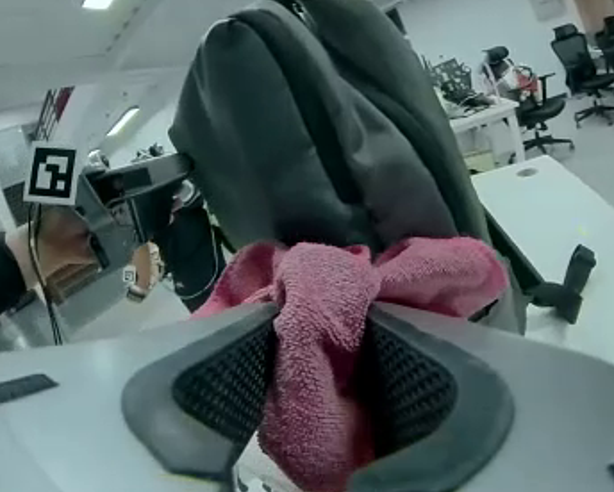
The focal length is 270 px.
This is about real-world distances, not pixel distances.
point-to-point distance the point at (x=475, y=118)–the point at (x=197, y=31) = 3.49 m
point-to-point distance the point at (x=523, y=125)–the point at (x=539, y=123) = 0.16 m
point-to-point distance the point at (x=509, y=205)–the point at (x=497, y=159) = 2.52 m
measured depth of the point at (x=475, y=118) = 1.46 m
